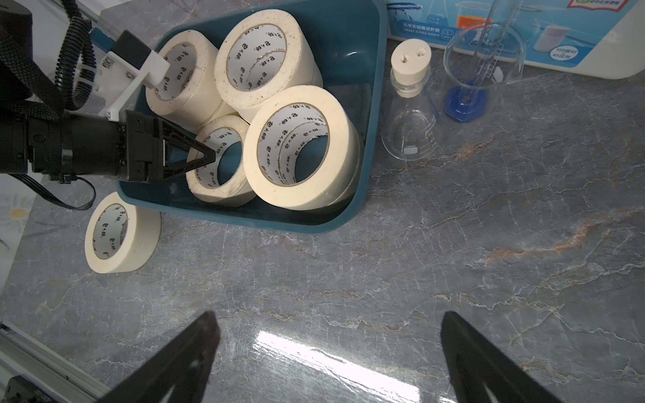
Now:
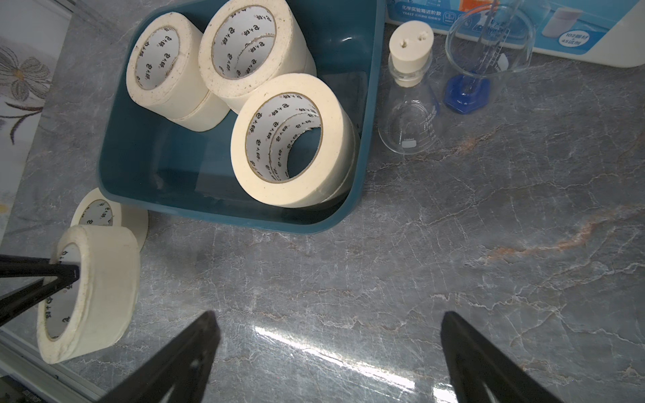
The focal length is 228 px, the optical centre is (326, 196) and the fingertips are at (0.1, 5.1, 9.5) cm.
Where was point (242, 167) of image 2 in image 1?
[254, 172]
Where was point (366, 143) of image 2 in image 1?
[370, 150]
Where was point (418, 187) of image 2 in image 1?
[420, 192]
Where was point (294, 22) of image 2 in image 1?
[303, 39]
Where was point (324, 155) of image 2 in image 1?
[330, 161]
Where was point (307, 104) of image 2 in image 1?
[315, 113]
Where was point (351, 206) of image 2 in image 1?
[355, 209]
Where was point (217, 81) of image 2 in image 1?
[231, 92]
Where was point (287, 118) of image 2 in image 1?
[296, 127]
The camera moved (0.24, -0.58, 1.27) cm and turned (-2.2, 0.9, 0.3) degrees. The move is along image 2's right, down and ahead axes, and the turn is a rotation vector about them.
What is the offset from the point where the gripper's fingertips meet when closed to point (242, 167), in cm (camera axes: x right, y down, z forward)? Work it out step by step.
Match in image 1: (254, 172)
Lens distortion: small
Corrected for the turn = (254, 172) rotated by (2.2, -0.9, -0.3) degrees = (250, 163)
Disparity in x = 250 - 242 = 8 px, too small to triangulate
Estimated depth ≈ 21.9 cm
Right of the camera ≈ -8.1 cm
Down from the camera ≈ -2.5 cm
Offset = (right, down, depth) - fingertips = (-8.1, -2.5, 21.9) - (0.1, 5.1, 9.5) = (-8.2, -7.6, 12.4) cm
Between the fingers? no
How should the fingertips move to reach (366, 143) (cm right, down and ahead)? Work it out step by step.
Match in image 1: (370, 150)
Lens distortion: small
Corrected for the turn = (370, 150) rotated by (2.2, -0.9, -0.3) degrees = (366, 141)
Disparity in y = 141 - 143 = -2 px, too small to triangulate
Estimated depth ≈ 18.7 cm
Right of the camera ≈ 3.3 cm
Down from the camera ≈ -4.0 cm
Offset = (right, down, depth) - fingertips = (3.3, -4.0, 18.7) - (0.1, 5.1, 9.5) = (3.2, -9.1, 9.2) cm
Between the fingers? no
